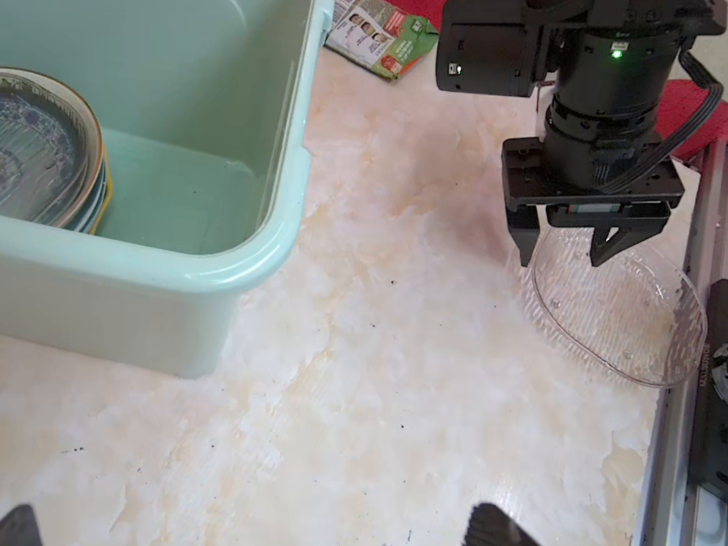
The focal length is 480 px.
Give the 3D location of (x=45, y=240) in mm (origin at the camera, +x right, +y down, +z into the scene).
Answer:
(-119, -11, 159)

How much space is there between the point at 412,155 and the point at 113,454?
15.02 inches

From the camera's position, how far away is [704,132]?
0.678 metres

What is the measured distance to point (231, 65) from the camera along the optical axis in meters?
0.363

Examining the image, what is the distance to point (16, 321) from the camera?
0.271m

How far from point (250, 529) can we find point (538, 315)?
0.971 ft

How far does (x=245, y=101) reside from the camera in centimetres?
38.9

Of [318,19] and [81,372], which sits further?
[81,372]

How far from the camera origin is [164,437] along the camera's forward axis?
1.040ft

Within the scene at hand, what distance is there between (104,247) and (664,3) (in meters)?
0.276

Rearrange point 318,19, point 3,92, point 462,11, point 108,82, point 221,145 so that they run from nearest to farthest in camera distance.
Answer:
point 318,19 → point 462,11 → point 3,92 → point 108,82 → point 221,145

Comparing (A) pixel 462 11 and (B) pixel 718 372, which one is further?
(B) pixel 718 372

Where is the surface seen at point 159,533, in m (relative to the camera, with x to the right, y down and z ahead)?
(-0.131, 0.155, 0.292)

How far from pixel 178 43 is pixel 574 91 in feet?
0.900

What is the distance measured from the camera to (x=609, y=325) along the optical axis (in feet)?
1.594

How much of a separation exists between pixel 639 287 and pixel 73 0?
545 mm

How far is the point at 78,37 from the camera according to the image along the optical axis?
34.1 cm

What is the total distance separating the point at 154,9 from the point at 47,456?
0.307 m

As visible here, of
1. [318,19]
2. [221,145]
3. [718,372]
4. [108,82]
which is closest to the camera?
[318,19]

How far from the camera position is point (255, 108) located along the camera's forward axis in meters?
0.393

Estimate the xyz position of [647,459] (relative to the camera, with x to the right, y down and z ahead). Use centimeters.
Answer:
(20.7, 13.1, 43.4)

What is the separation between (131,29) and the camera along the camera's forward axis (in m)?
0.339

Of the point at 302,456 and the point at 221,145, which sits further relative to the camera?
the point at 221,145
